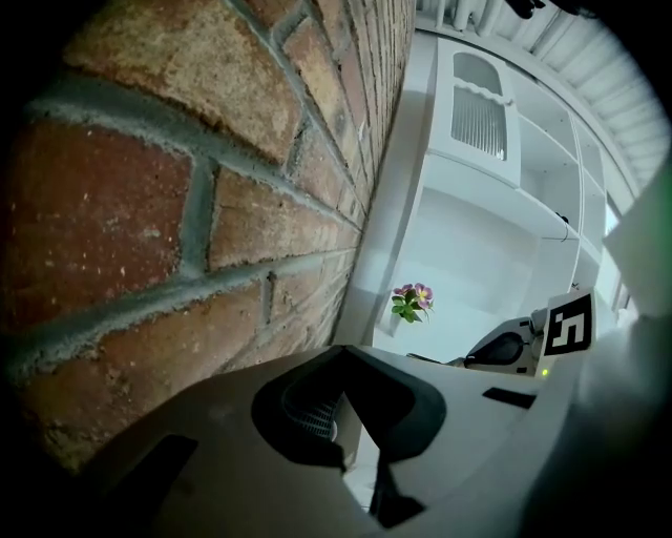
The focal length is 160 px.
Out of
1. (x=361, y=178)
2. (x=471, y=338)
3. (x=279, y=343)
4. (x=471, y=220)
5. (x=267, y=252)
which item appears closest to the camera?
(x=267, y=252)

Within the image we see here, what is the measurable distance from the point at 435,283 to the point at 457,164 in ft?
1.705

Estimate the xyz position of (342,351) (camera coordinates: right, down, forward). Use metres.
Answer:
(0.003, 0.055, 0.099)

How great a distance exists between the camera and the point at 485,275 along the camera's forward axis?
0.611m

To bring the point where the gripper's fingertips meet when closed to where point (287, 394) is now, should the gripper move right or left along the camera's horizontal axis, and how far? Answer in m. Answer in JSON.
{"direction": "left", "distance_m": 0.030}

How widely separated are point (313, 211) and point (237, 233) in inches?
3.36

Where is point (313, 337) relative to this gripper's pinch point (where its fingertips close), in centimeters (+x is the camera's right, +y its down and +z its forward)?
(-6.0, 8.9, 19.9)

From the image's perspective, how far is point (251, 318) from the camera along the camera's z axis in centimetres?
9.7

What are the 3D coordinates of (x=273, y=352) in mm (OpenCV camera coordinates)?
(-66, 85, 143)

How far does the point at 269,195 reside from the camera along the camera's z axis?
0.081m

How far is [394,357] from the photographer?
0.285 ft

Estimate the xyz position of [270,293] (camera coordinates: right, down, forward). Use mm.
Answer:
(-51, 19, 113)

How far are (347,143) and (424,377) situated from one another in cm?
22.7

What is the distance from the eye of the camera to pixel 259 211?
78 millimetres

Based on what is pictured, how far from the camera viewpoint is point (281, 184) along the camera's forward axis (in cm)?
8.7

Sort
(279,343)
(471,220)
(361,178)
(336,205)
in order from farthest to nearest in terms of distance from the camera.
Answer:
1. (471,220)
2. (361,178)
3. (336,205)
4. (279,343)

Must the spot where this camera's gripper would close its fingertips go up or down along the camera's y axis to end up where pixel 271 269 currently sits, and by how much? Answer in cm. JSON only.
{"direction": "up", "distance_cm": 5.3}

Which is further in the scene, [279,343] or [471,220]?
[471,220]

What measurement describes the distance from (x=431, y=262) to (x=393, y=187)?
0.381 meters

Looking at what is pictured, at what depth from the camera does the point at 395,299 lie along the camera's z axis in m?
0.376

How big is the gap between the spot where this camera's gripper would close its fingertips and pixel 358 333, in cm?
76.8

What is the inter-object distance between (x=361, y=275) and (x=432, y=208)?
0.452 metres

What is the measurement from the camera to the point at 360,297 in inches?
30.47

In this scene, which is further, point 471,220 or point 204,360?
point 471,220

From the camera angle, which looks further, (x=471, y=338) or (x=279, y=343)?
(x=471, y=338)

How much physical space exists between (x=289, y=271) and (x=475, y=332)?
74.4 centimetres

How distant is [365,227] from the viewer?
63.6cm
